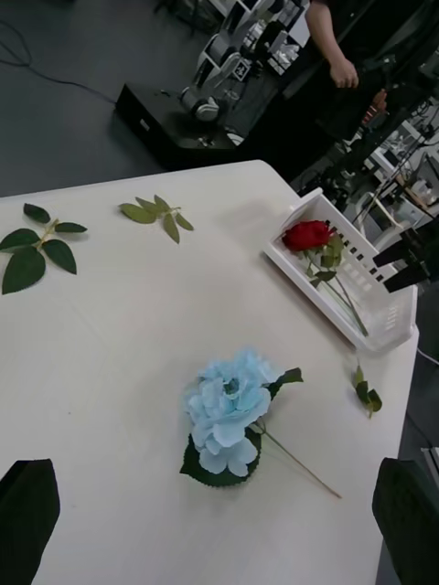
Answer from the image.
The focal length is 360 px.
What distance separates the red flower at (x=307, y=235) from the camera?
approximately 84.7cm
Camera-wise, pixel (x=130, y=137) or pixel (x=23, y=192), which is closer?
pixel (x=23, y=192)
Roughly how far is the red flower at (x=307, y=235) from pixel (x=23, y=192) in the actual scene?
approximately 127.6cm
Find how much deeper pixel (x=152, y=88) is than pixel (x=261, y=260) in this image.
approximately 155.4cm
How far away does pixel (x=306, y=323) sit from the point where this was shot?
approximately 74.8cm
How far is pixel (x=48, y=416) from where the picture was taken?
approximately 36.9cm
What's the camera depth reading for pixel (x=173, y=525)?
approximately 37.5cm
